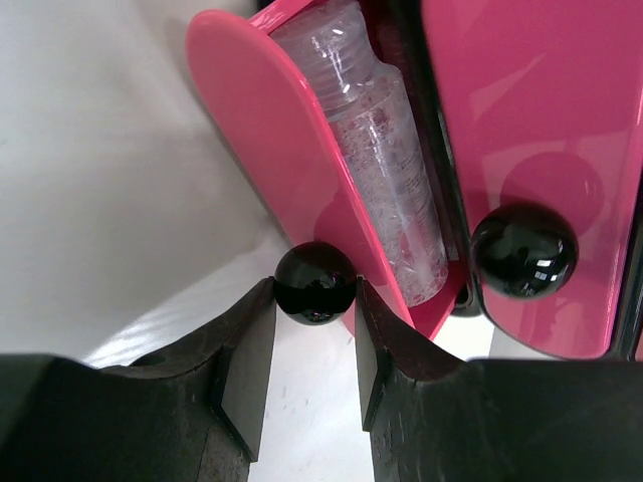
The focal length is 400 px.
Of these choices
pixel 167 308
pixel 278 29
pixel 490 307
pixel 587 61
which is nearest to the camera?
pixel 587 61

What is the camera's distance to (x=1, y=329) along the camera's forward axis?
0.108 meters

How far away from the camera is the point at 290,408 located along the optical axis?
0.692 ft

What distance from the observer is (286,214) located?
14.9 centimetres

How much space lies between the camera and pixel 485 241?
122 mm

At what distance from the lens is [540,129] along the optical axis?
102 mm

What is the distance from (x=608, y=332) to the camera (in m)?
0.146

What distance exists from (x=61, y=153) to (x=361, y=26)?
9.3 cm

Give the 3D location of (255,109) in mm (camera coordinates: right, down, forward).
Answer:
(-22, -37, 114)

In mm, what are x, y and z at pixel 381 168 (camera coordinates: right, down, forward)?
(18, -24, 136)

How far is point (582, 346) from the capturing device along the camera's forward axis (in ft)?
0.527

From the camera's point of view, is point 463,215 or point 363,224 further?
point 463,215

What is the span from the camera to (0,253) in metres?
0.104

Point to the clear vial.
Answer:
(387, 171)

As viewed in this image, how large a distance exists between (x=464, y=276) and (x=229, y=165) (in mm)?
122

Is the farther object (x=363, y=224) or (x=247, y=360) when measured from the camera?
(x=363, y=224)

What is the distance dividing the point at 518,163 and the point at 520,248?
0.025 metres

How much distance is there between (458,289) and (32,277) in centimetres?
18.4
